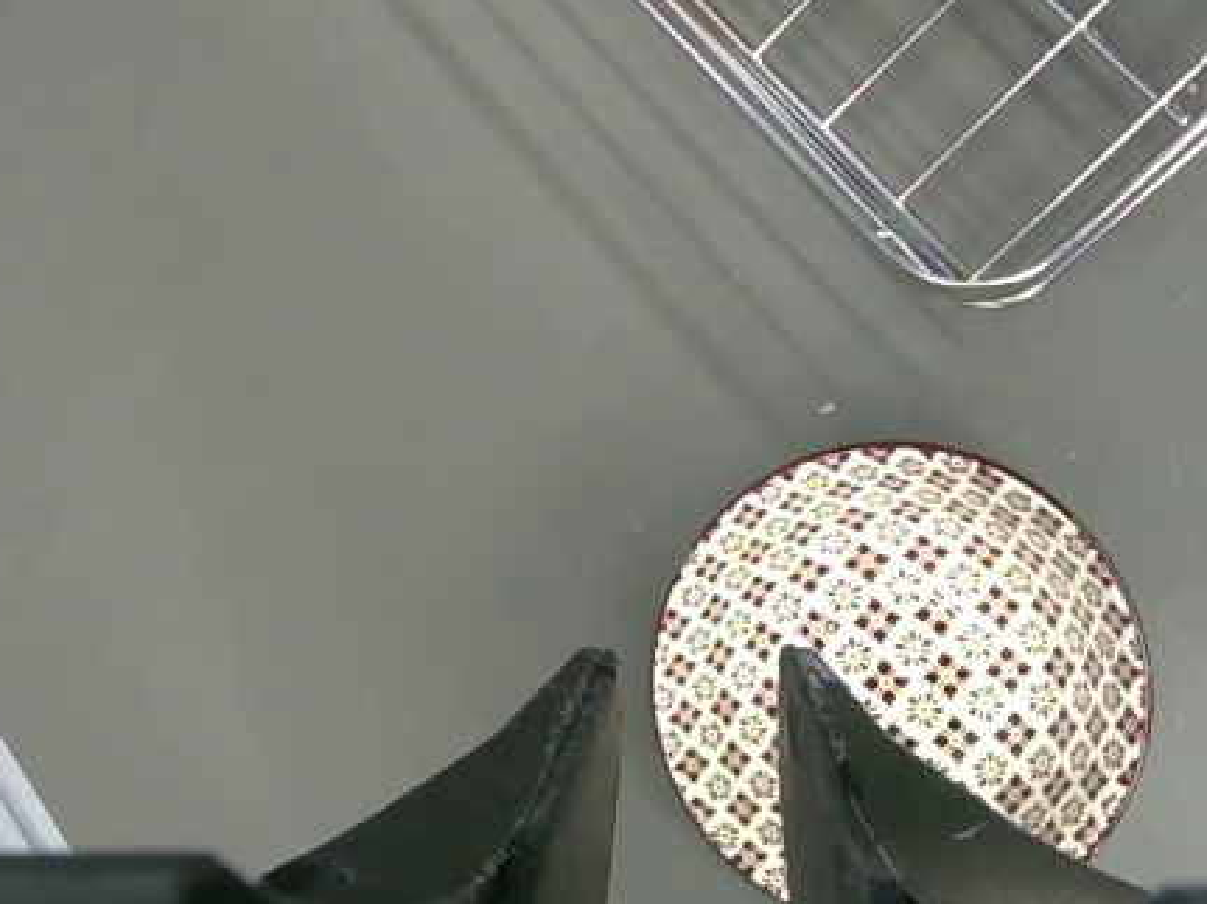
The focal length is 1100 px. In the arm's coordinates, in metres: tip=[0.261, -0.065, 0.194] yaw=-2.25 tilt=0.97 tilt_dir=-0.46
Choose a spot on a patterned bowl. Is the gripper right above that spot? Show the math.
Patterned bowl: pixel (956, 594)
Where the gripper would land: (850, 643)
Error right in the image ≈ 0.025 m
Error up in the image ≈ 0.011 m
Image right, in the arm's axes = (cos(yaw), sin(yaw)) = (cos(-2.25), sin(-2.25)) = (-0.628, -0.778)
Image up, in the arm's axes = (-sin(yaw), cos(yaw)) = (0.778, -0.628)
Move = error right × image right + error up × image up = 0.025 × (-0.628, -0.778) + 0.011 × (0.778, -0.628) = (-0.007, -0.026) m
Goal = tip + move = (0.261, -0.065) + (-0.007, -0.026) = (0.254, -0.091) m
Distance to move = √((-0.007)² + (-0.026)²) = 0.027 m
Lined up (within 0.02 m)? 0.027 ≥ 0.02, so no
